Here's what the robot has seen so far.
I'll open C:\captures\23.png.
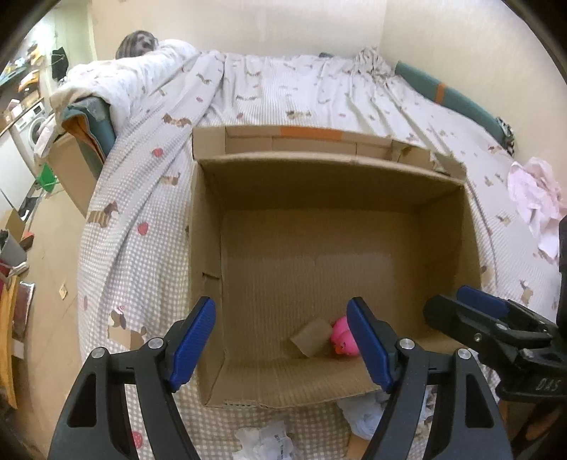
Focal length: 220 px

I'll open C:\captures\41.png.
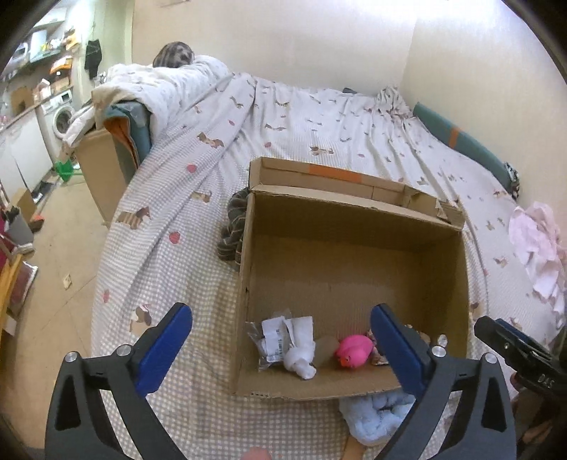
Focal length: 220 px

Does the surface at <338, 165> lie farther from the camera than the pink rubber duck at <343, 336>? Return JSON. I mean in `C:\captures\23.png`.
{"result": false}
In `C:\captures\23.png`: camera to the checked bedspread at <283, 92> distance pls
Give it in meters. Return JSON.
{"result_m": 0.621}
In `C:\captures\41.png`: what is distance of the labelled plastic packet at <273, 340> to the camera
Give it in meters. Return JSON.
{"result_m": 0.241}
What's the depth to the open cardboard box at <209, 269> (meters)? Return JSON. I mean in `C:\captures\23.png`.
{"result_m": 0.182}
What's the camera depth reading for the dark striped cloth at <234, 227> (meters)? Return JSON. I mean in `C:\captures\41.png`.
{"result_m": 0.315}
